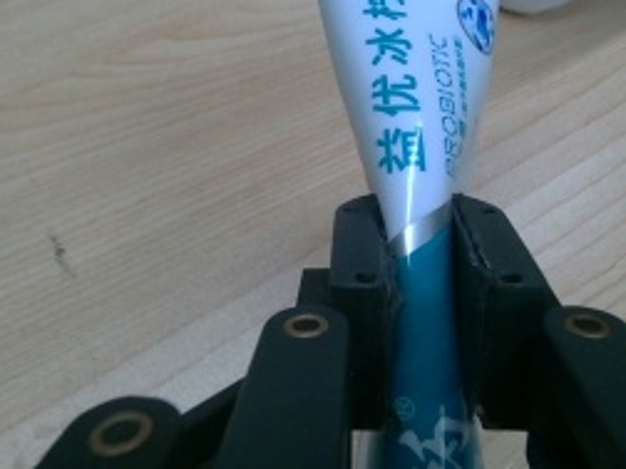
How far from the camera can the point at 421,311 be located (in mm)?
90

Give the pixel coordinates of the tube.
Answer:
[413,125]

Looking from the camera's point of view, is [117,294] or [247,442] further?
[117,294]

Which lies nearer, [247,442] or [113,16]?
[247,442]

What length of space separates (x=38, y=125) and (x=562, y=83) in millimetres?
190

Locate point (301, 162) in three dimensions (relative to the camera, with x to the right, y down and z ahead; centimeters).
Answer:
(-0.3, -2.5, 18.4)

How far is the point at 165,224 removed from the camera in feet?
0.581

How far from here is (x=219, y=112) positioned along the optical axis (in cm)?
19.3

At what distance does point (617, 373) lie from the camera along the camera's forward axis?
0.060m

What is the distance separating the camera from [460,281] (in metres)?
0.090

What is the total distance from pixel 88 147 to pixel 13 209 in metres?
0.030

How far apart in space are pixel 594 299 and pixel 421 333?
0.101 meters

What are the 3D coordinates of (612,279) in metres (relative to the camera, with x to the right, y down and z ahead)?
(0.095, 0.014, 0.164)

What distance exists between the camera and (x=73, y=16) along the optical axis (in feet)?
0.696

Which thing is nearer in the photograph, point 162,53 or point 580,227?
point 580,227

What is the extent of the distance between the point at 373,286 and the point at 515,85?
0.149 m

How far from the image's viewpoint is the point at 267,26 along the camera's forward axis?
0.683ft

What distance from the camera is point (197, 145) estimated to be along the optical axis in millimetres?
188
